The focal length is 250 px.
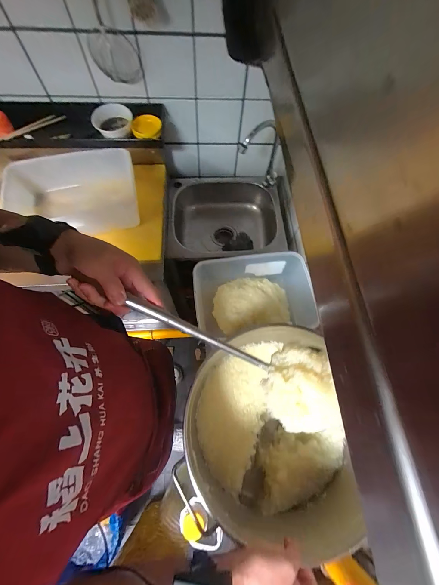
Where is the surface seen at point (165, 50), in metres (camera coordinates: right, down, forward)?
(-0.151, -0.671, 0.689)

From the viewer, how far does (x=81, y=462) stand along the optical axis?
265 mm

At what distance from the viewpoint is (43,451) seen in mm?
224

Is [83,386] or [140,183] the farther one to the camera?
[140,183]

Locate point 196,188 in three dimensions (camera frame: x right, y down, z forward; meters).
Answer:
(-0.093, -0.422, 1.007)

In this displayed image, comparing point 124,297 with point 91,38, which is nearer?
point 124,297

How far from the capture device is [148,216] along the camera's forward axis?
34.80 inches

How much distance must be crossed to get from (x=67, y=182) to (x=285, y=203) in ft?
2.589

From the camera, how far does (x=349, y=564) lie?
0.423 metres

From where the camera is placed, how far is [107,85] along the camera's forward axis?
2.372 feet

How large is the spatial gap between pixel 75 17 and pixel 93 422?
88.1cm

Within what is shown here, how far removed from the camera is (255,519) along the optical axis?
0.466 metres

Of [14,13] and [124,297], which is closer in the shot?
[124,297]

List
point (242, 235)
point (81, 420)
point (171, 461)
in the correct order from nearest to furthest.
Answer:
point (81, 420) < point (242, 235) < point (171, 461)

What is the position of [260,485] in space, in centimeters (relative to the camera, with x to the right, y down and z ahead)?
(9.8, 46.4, 59.9)

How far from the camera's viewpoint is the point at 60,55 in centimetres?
66.9

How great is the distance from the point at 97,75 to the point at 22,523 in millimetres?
965

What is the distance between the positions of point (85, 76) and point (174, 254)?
0.558m

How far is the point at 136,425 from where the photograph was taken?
40.0cm

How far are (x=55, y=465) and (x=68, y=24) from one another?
924 millimetres

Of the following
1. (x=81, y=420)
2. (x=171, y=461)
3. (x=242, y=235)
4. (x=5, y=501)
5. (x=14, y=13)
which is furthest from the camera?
(x=171, y=461)

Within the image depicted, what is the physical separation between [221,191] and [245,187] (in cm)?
9.8

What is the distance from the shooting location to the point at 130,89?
742 millimetres
